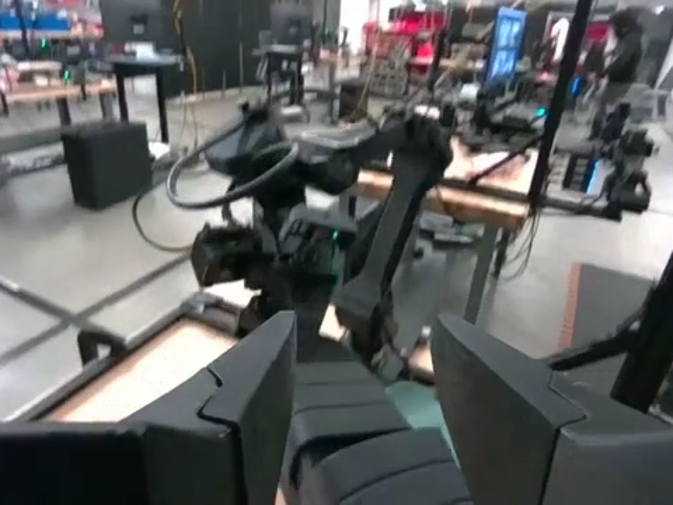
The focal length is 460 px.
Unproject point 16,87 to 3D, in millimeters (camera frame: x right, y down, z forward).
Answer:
(-2179, -1120, 3028)

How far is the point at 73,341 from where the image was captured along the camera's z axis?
2094mm

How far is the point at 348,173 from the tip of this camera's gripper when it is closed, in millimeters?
339

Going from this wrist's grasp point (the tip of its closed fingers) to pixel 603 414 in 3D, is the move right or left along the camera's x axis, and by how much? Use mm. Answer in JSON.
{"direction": "right", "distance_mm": 28}

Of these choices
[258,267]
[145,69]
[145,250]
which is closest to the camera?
[258,267]

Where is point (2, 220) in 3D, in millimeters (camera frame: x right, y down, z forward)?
(-2347, -221, 3120)

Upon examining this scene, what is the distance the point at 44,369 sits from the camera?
1.922 metres

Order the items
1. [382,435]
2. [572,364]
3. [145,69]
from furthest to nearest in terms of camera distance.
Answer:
[145,69] → [572,364] → [382,435]

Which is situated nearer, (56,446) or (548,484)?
(56,446)

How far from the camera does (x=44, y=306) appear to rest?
2316 mm

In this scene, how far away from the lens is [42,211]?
332.0 cm

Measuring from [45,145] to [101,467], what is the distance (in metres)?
4.289

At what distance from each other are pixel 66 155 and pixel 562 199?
3.338 metres

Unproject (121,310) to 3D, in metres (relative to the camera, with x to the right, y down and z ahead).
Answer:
(-1.134, 0.307, 2.362)

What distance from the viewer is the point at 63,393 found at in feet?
2.257

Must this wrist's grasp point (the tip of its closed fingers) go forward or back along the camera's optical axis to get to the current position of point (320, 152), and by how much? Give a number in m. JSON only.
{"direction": "forward", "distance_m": 0.312}

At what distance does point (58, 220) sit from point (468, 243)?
2888 millimetres

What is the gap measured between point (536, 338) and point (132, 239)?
259.2 cm

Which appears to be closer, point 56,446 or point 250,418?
point 56,446

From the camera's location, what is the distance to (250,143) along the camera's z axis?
0.401 meters

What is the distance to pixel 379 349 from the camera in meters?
0.703

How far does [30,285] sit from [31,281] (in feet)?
0.170

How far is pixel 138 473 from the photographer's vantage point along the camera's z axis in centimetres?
3.4

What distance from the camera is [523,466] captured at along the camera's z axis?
6.6 centimetres

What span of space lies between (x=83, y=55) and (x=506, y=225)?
11.574 ft

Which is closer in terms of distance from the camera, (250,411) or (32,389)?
(250,411)

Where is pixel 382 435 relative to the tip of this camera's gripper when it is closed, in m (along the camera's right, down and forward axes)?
(0.021, 0.101, 0.188)
